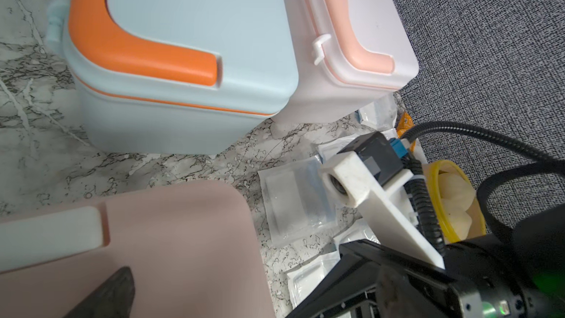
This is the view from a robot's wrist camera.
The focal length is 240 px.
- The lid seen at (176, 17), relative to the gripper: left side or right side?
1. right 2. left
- 2.
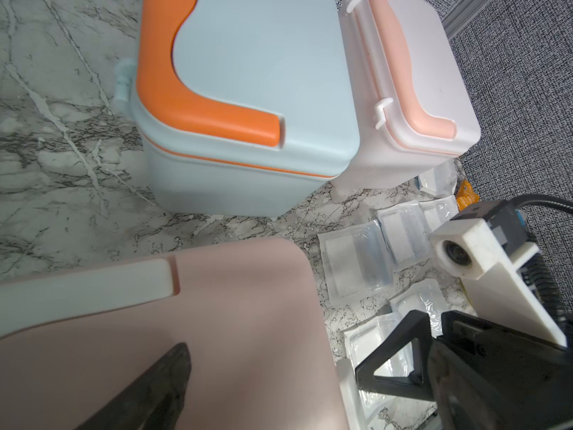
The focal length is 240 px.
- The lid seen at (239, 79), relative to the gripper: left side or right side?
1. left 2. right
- 1.
